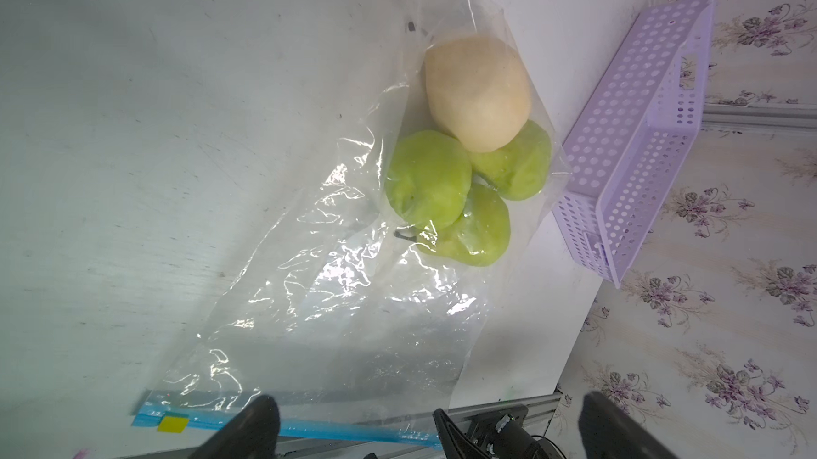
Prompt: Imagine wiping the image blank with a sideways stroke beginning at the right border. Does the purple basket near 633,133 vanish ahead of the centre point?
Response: yes

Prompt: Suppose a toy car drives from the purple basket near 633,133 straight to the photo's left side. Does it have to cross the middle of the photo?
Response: yes

